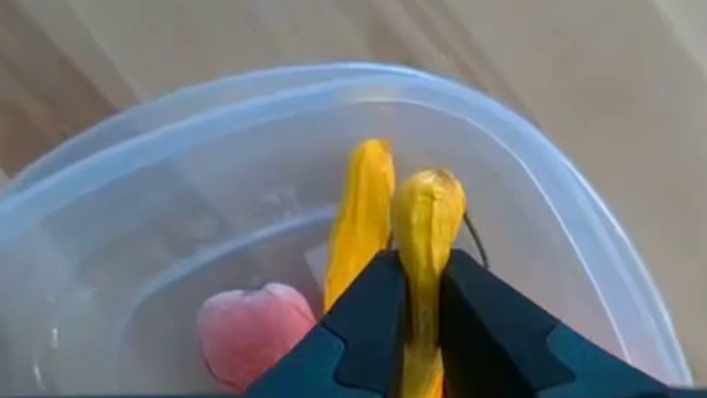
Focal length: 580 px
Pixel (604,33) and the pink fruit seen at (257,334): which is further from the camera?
Pixel (604,33)
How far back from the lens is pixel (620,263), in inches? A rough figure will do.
Around 6 inches
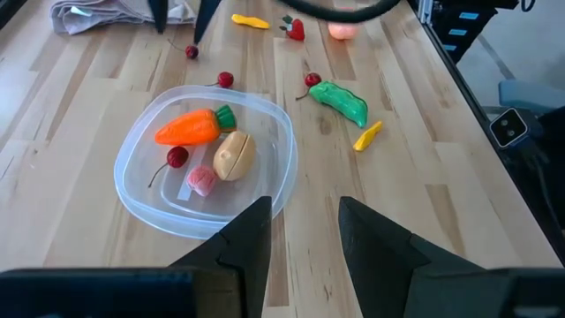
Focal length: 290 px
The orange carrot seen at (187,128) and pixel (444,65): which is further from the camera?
Pixel (444,65)
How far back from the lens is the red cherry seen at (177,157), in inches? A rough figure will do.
Around 12 inches
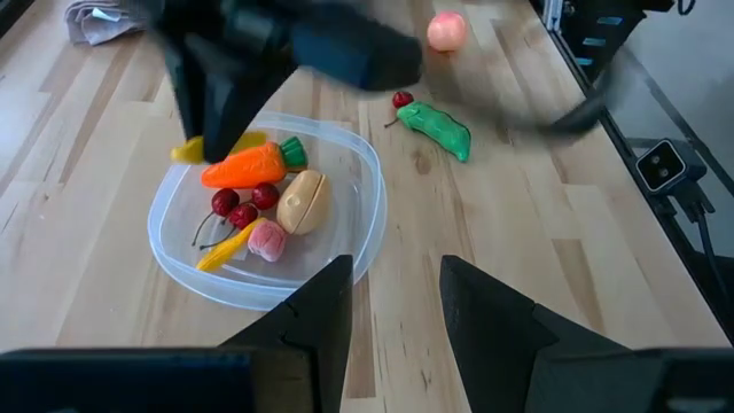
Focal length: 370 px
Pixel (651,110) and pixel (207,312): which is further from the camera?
Pixel (651,110)
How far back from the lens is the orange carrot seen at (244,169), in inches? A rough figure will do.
Around 12 inches
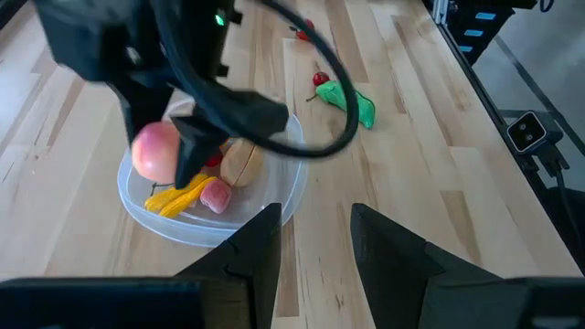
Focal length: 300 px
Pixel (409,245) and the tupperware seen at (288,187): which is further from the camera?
The tupperware seen at (288,187)
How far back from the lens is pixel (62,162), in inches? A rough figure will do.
Around 13 inches
